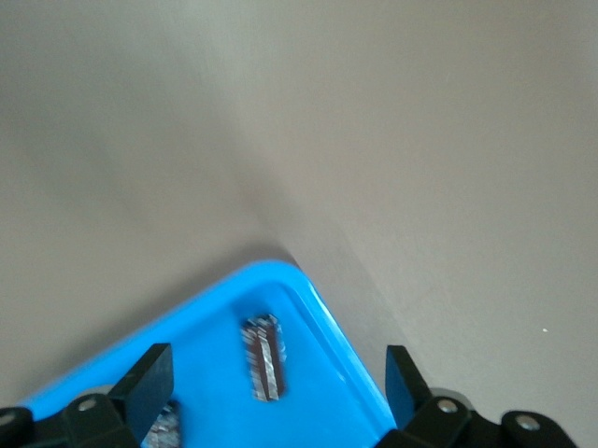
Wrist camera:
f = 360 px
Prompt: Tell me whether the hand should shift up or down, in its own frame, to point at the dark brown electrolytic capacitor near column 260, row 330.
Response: To aim directly at the dark brown electrolytic capacitor near column 260, row 330, the end effector must shift, in its own frame, down.

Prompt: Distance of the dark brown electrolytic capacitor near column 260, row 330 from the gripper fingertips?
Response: The distance separating the dark brown electrolytic capacitor near column 260, row 330 from the fingertips is 11.4 centimeters.

